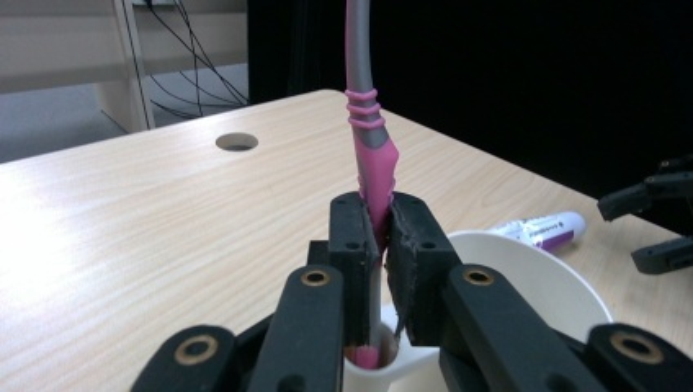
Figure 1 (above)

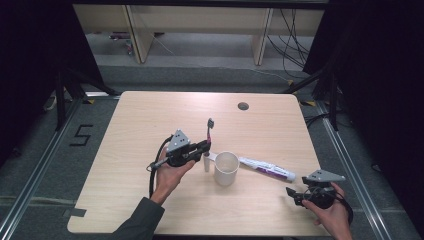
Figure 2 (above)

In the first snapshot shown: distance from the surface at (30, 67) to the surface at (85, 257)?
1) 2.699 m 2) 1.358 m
2)

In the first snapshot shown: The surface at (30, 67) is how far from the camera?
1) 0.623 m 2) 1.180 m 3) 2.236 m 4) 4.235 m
2)

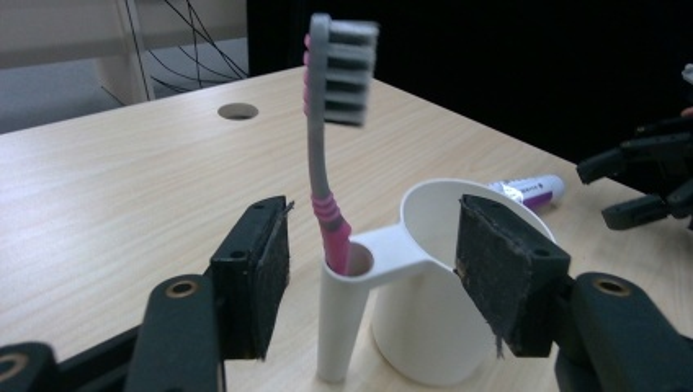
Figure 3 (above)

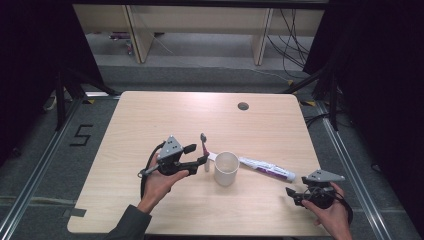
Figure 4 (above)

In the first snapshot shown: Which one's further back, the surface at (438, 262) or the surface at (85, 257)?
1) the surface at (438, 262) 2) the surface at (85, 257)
2)

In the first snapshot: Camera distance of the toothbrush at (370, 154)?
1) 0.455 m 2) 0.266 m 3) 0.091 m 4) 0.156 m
3)

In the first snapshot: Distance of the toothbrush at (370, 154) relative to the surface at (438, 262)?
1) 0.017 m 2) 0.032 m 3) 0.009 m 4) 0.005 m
2)

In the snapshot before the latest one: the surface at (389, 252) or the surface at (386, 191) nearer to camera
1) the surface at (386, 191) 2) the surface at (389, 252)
2)

